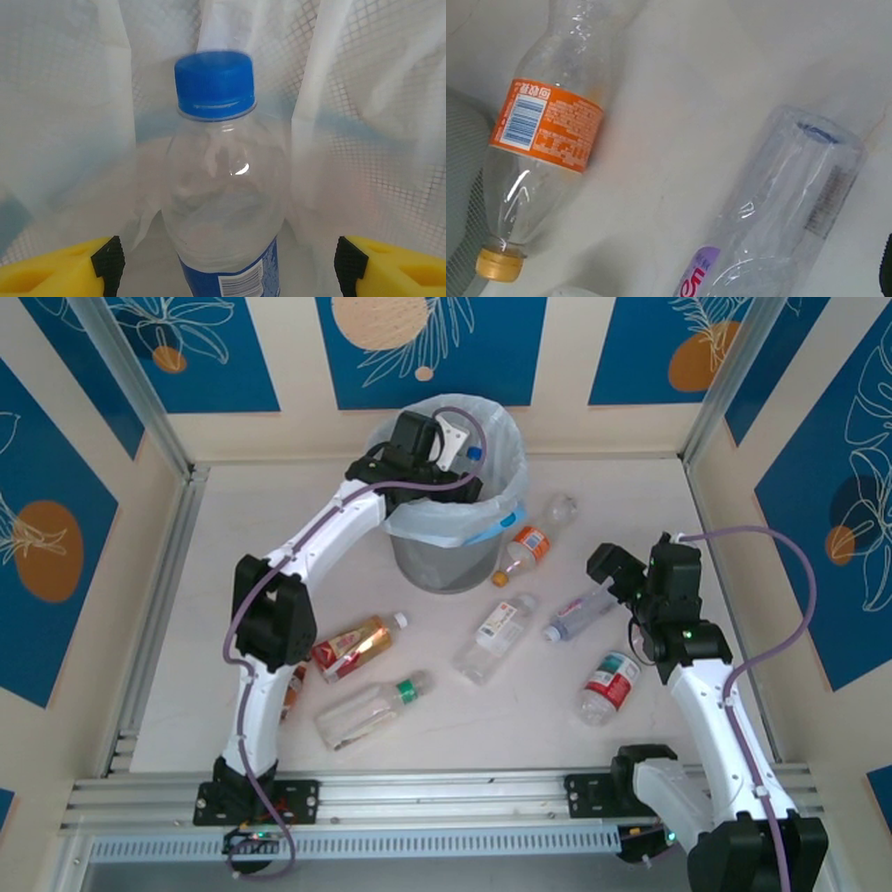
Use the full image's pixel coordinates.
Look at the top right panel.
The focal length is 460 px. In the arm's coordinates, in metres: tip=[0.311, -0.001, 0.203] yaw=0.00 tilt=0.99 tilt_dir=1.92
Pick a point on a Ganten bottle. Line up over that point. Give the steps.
Ganten bottle: at (748, 265)
Spot straight below the gripper: (818, 284)
Error right in the image ~ -0.023 m
Error up in the image ~ 0.007 m
Image right, in the arm's axes = (cos(yaw), sin(yaw)) = (cos(0.00), sin(0.00)) = (1.000, 0.000)
Image up, in the arm's axes = (-sin(yaw), cos(yaw)) = (0.000, 1.000)
Move = error right * image right + error up * image up = -0.023 * (1.000, 0.000) + 0.007 * (0.000, 1.000) = (-0.023, 0.007) m
Target = tip + move = (0.311, -0.001) + (-0.023, 0.007) = (0.288, 0.006) m
Distance to move = sqrt((-0.023)**2 + 0.007**2) = 0.024 m
Lined up to begin with (within 0.02 m)? 0.024 >= 0.02, so no
